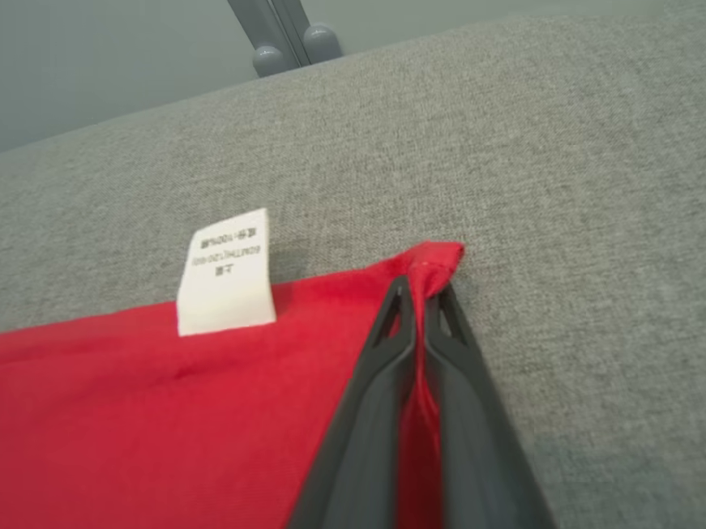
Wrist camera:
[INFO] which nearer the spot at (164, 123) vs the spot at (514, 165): spot at (514, 165)
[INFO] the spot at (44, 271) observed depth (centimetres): 15.3
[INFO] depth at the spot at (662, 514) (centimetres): 6.8
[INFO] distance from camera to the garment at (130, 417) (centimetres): 10.8
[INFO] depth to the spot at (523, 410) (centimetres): 8.4
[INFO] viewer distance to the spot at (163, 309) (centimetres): 12.7
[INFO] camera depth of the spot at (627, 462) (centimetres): 7.4
